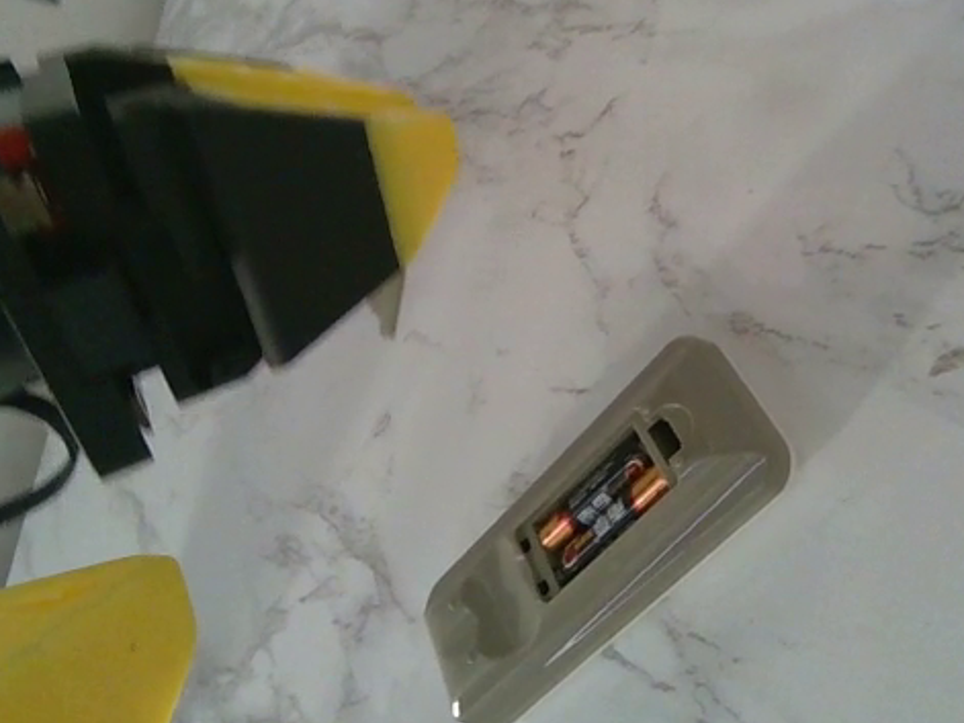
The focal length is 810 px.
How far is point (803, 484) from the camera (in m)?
0.199
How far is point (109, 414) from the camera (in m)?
0.149
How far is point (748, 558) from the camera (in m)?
0.204
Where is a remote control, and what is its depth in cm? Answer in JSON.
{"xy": [713, 424], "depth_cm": 19.8}
